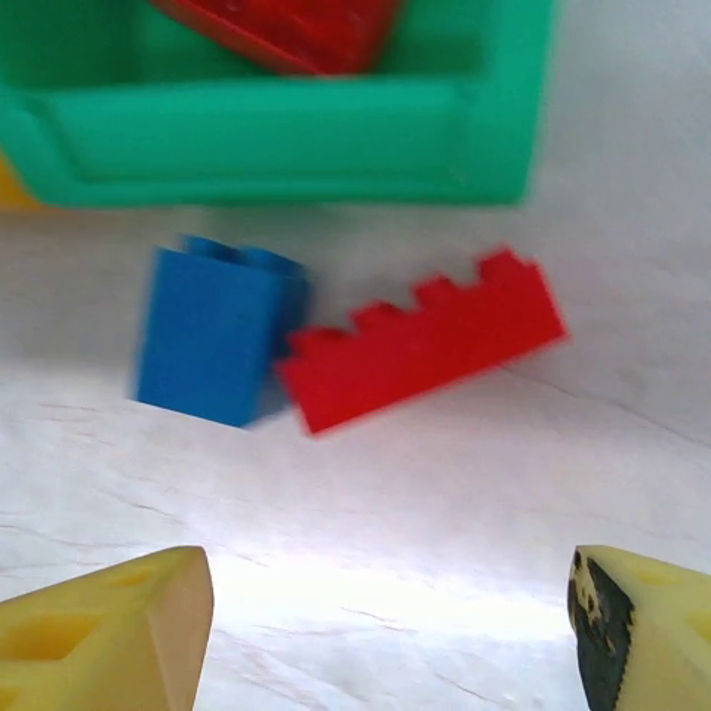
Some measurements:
Is the blue brick's width under 47 mm?
a: Yes b: No
Answer: a: Yes
What distance is the blue brick from the camera at?
a: 239 mm b: 414 mm c: 138 mm
Answer: c: 138 mm
